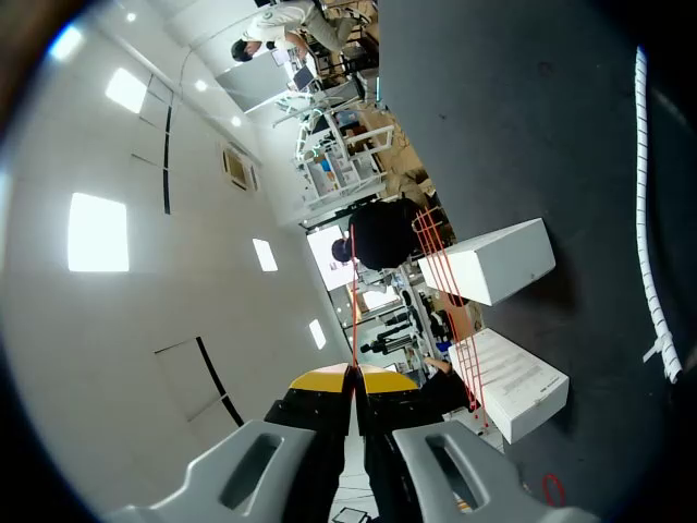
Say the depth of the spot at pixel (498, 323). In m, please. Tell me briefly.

0.40 meters, roughly.

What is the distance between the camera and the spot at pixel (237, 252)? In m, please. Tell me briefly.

Estimated at 2.95 meters.

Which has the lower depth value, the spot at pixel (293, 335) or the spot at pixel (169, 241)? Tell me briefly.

Pretty sure it's the spot at pixel (169, 241).

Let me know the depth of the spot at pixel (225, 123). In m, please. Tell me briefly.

It's roughly 3.36 meters from the lens.

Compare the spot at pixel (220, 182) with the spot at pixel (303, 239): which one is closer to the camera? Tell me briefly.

The spot at pixel (220, 182) is in front.

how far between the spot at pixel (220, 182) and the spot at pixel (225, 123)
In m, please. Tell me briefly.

They're about 1.69 meters apart.

